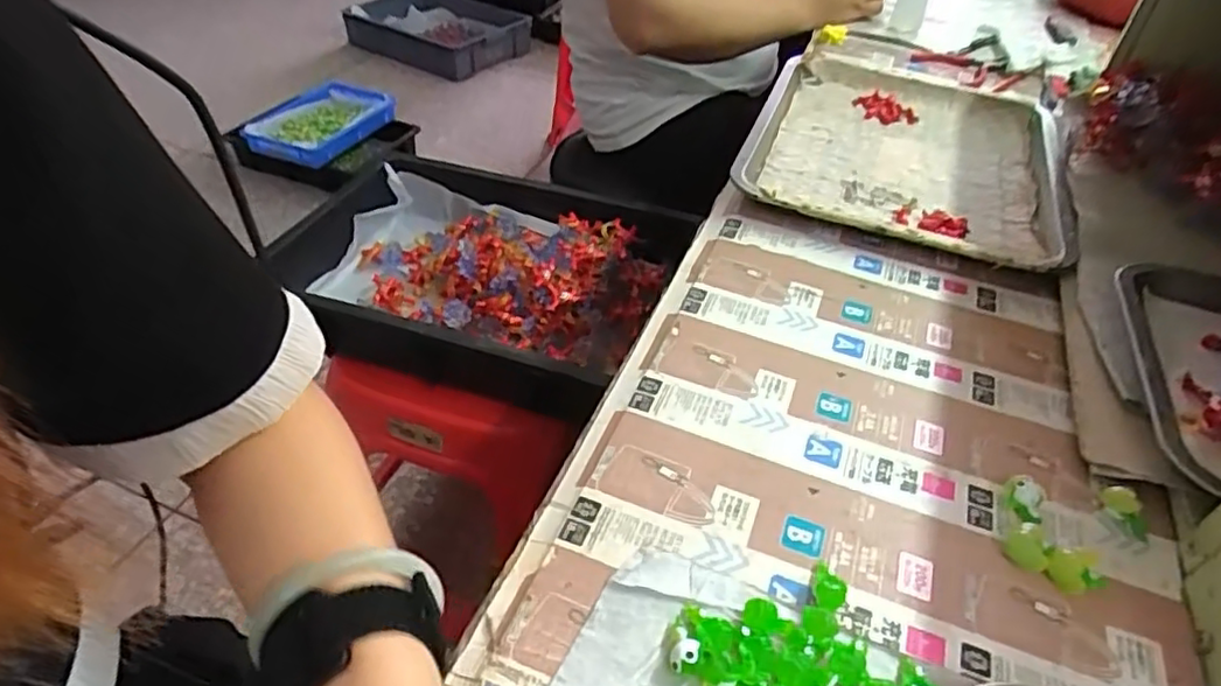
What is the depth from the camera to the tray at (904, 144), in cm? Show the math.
Edges: (739, 153), (1078, 253)
Actual span across the line of sight ≈ 32.1 cm
Apparent span = √((1078 − 739)² + (253 − 153)²) = 353 px
Focal length ≈ 720 px
Distance = focal length × actual span ÷ apparent span = 720 × 32.1 ÷ 353 = 65.5 cm
